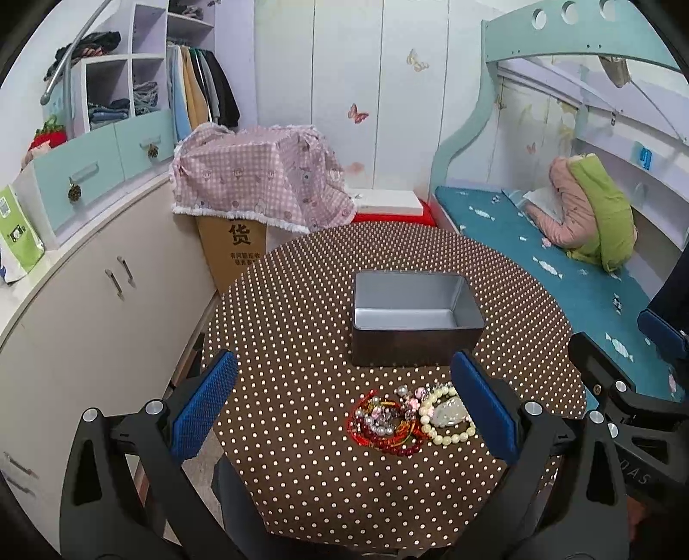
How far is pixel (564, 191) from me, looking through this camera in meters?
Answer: 0.991 m
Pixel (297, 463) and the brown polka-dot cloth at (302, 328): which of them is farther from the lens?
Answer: The brown polka-dot cloth at (302, 328)
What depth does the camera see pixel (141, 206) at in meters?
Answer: 0.716 m
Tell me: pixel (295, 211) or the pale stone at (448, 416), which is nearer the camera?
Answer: The pale stone at (448, 416)
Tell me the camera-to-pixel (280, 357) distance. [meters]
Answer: 0.303 m
